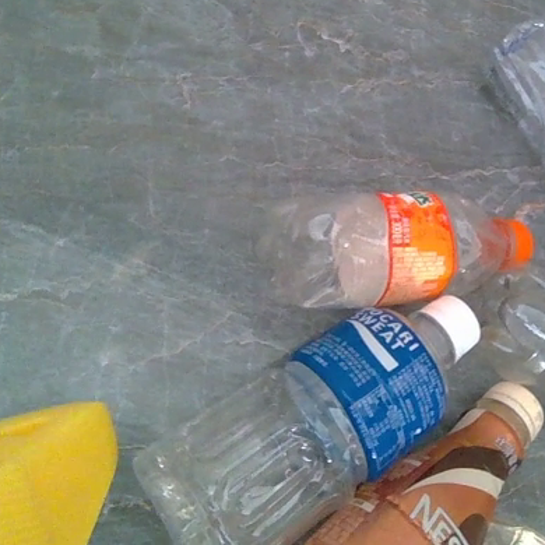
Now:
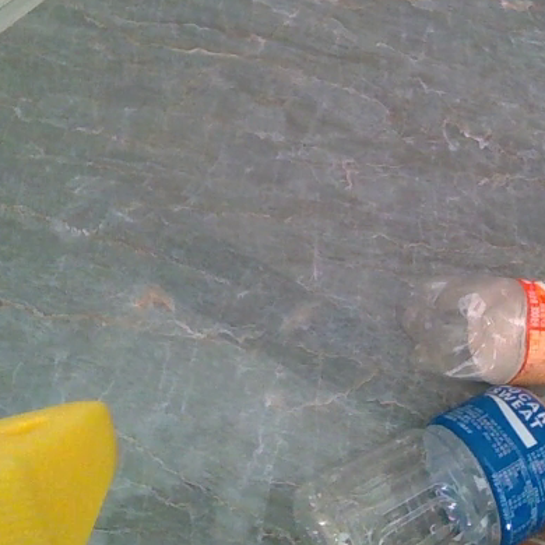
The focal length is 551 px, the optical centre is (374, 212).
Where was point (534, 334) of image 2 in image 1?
[397, 251]
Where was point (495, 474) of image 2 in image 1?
[353, 405]
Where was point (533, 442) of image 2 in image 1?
[394, 364]
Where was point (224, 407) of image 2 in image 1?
[48, 374]
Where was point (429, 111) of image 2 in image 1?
[280, 11]
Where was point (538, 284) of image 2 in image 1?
[401, 196]
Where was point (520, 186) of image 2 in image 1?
[387, 91]
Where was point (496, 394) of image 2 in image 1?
[357, 319]
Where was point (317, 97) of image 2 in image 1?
[140, 0]
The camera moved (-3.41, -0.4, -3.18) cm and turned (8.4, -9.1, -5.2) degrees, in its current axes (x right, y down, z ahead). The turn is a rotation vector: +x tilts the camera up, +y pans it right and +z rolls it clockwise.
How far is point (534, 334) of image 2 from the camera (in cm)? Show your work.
In image 1: (397, 251)
Lens distortion: small
Corrected for the turn = (397, 251) rotated by (-8.4, 9.1, 5.2) degrees = (480, 341)
Disparity in x = 480 − 534 = -54 px
Pixels from centre = 480 − 374 = 106 px
Depth = (focal length × move right − pixels from centre × move ahead) / disparity = (551 × (-3.41) − 106 × (-3.18)) / (-54) = (-1878.91 − (-337.08)) / (-54) = -1541.83 / (-54) = 28.6 cm
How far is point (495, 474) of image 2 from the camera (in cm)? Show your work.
In image 1: (353, 405)
Lens distortion: small
Corrected for the turn = (353, 405) rotated by (-8.4, 9.1, 5.2) degrees = (420, 504)
Disparity in x = 420 − 495 = -75 px
Pixels from centre = 420 − 374 = 46 px
Depth = (focal length × move right − pixels from centre × move ahead) / disparity = (551 × (-3.41) − 46 × (-3.18)) / (-75) = (-1878.91 − (-146.28)) / (-75) = -1732.63 / (-75) = 23.1 cm
